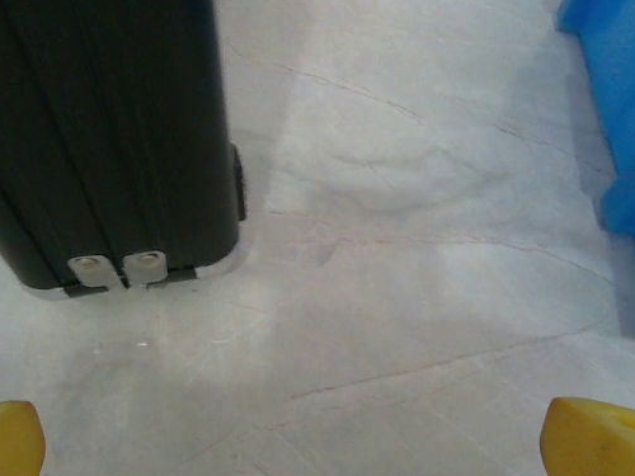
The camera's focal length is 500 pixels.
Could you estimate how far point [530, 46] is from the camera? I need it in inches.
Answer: about 10.4 in
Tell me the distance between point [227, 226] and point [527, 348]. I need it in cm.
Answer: about 10.0 cm
